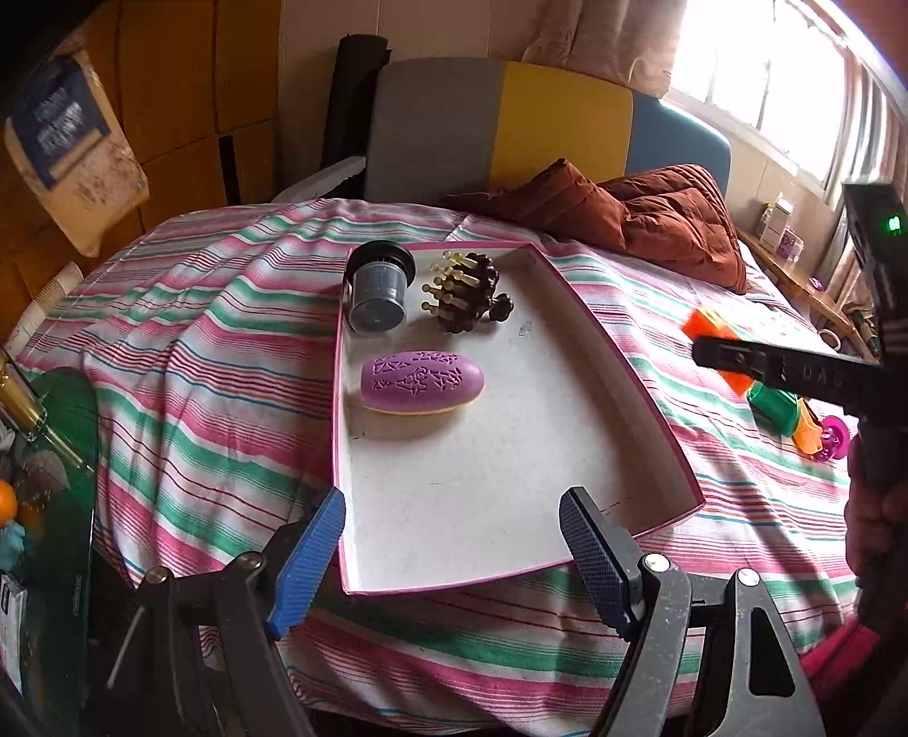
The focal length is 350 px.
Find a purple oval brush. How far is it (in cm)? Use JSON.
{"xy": [423, 380], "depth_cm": 19.5}
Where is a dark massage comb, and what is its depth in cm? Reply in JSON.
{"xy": [469, 292], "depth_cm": 23.6}
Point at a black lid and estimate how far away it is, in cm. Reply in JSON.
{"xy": [382, 252], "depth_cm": 25.1}
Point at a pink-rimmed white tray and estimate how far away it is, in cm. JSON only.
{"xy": [625, 363], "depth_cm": 21.7}
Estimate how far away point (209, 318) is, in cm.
25.7
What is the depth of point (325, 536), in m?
0.095
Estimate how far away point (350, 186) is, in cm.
90.7
